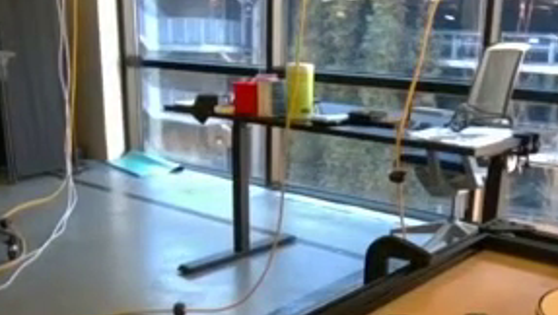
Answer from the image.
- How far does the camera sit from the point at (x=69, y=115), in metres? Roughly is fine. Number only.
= 4.7
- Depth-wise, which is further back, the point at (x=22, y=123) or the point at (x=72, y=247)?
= point at (x=22, y=123)
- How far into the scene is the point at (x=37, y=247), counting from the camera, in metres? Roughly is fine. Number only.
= 3.4
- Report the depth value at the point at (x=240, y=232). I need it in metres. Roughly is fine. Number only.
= 3.4
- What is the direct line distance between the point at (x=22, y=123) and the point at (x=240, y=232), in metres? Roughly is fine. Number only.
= 1.9
